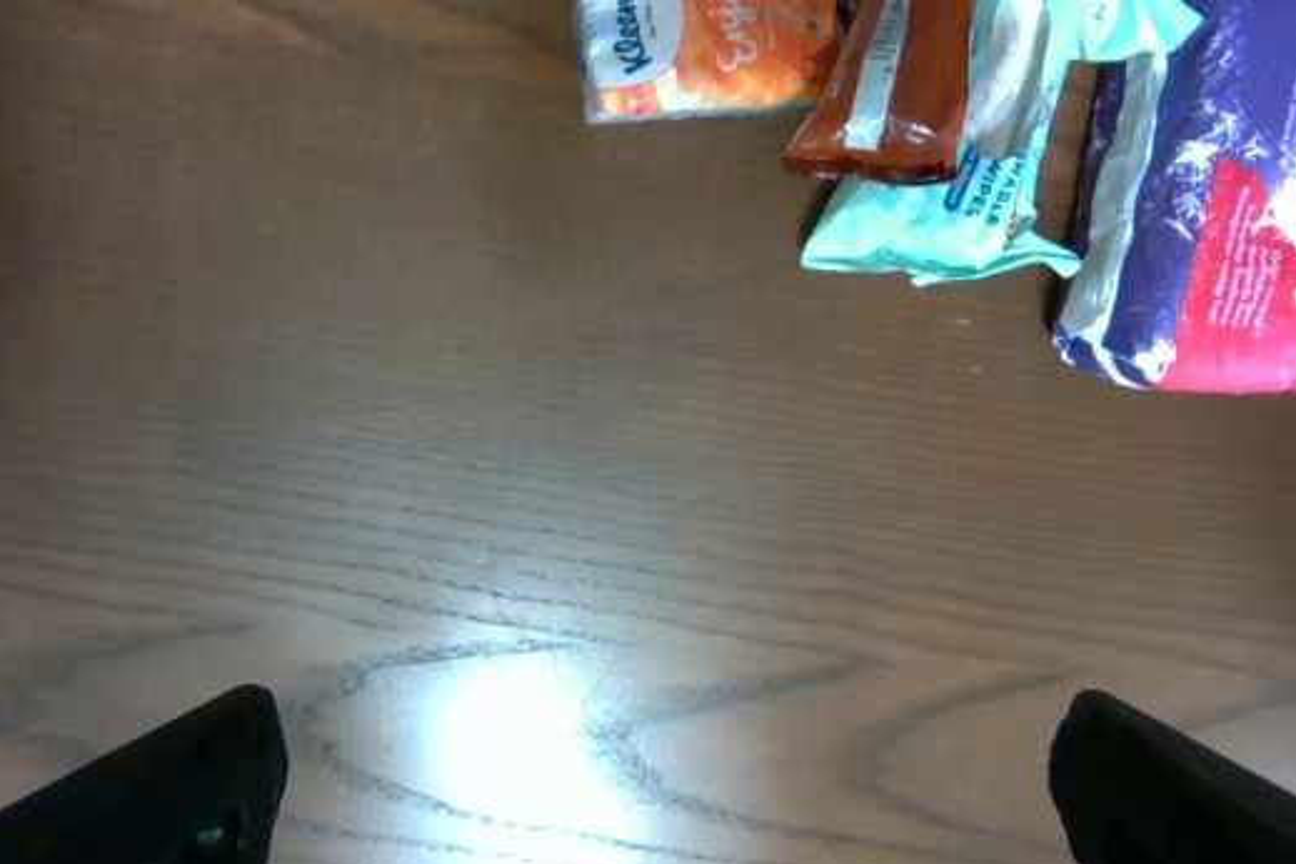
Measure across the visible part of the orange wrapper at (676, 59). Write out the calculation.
Physical span ≈ 7.1 cm
Edges: (583, 59), (832, 59)
Apparent span = 832 - 583 = 249 px
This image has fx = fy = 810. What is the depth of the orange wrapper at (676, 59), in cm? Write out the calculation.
Depth = focal length * physical span / apparent span = 810 * 7.1 / 249 = 23.1 cm
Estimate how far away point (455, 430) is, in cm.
26.5
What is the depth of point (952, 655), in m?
0.308
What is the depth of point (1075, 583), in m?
0.309
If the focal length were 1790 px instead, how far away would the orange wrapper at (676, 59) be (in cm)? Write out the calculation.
Depth = focal length * physical span / apparent span = 1790 * 7.1 / 249 = 51.0 cm
